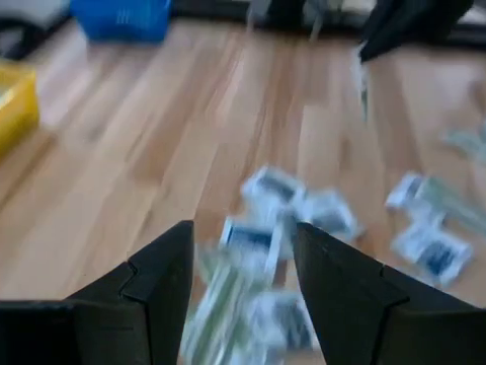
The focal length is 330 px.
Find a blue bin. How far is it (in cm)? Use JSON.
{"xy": [131, 20], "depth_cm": 50.3}
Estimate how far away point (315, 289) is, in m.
0.089
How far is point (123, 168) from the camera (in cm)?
34.4
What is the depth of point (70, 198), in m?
0.318
